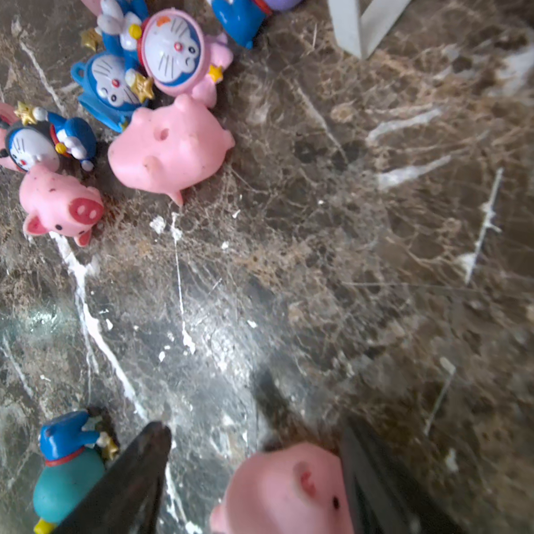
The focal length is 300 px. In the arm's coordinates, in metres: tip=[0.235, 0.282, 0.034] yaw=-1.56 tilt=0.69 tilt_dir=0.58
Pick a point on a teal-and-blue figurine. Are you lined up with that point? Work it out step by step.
Teal-and-blue figurine: at (67, 471)
Spot straight below the gripper: (283, 408)
Gap right in the picture ≈ -0.100 m
Gap up in the picture ≈ -0.036 m
Picture right, in the arm's axes = (cos(yaw), sin(yaw)) = (cos(-1.56), sin(-1.56)) = (0.011, -1.000)
Picture up, in the arm's axes = (-sin(yaw), cos(yaw)) = (1.000, 0.011)
Move = gap right × picture right + gap up × picture up = -0.100 × (0.011, -1.000) + (-0.036) × (1.000, 0.011) = (-0.037, 0.100) m
New position = tip + move = (0.235, 0.282) + (-0.037, 0.100) = (0.198, 0.382) m
Distance to move = √((-0.037)² + 0.100²) = 0.107 m
Lined up (within 0.02 m)? 0.107 ≥ 0.02, so no
